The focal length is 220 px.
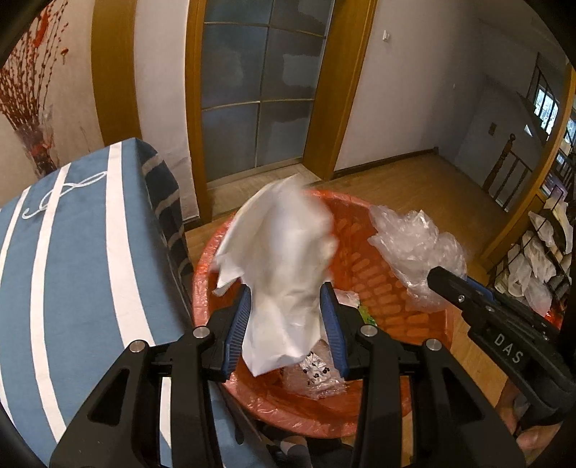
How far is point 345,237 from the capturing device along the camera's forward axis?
325mm

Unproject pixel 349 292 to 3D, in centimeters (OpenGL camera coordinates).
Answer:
(10.8, -10.3, -37.1)

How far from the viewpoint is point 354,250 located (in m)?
0.333

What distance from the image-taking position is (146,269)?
6.76 inches

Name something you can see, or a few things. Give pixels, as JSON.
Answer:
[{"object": "crumpled white paper sheet", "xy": [281, 252]}, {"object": "blue-and-white striped cloth", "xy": [72, 252]}]

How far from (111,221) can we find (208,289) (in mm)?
153

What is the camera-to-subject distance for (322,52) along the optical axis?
1125 millimetres

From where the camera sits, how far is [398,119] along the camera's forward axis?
5.619 ft

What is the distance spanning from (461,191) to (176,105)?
10.255 ft

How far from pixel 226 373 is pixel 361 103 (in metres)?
1.674

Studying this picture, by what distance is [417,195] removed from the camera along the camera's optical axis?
5.989ft

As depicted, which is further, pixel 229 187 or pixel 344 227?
pixel 229 187

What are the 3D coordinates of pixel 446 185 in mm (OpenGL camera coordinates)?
(1962, 591, -2175)

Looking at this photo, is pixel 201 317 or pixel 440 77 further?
pixel 440 77

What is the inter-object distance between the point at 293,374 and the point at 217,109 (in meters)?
1.284

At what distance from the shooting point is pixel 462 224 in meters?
1.680

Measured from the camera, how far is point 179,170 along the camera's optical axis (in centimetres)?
89.9

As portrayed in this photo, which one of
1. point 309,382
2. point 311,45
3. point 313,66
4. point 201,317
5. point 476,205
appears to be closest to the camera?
point 201,317
